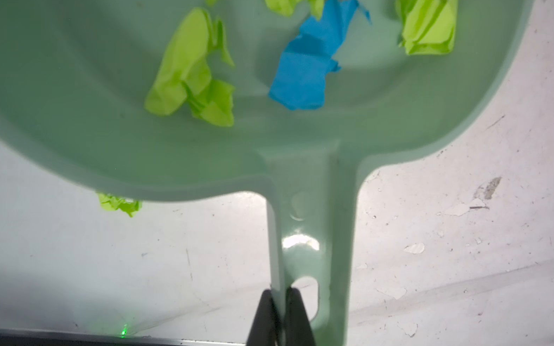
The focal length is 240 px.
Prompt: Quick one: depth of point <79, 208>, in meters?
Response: 0.153 m.

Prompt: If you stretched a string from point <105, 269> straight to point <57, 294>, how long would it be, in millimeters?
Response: Estimated: 43 mm.

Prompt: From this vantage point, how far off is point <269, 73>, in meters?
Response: 0.103 m, roughly.

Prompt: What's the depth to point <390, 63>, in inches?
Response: 3.9 in, roughly.

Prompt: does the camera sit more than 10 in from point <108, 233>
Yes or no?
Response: No.

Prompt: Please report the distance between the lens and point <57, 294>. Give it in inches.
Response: I'd say 7.0 in.

